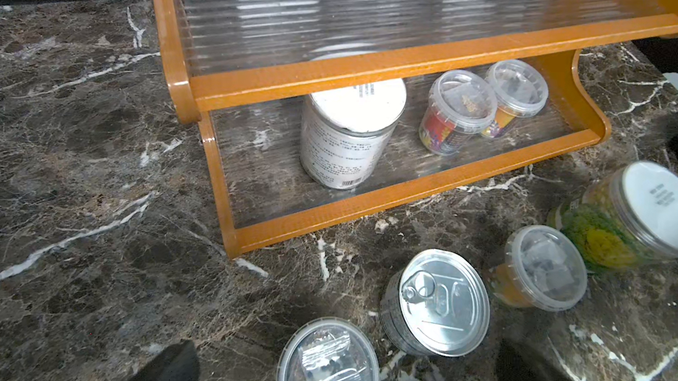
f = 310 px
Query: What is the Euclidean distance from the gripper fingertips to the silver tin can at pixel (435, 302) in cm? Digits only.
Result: 17.2
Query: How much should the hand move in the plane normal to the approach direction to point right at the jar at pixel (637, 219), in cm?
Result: right: 25.2 and down: 6.4
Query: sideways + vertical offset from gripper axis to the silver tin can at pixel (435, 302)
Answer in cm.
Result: right: 6.9 and down: 10.5
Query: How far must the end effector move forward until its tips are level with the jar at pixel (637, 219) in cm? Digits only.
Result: 16.6
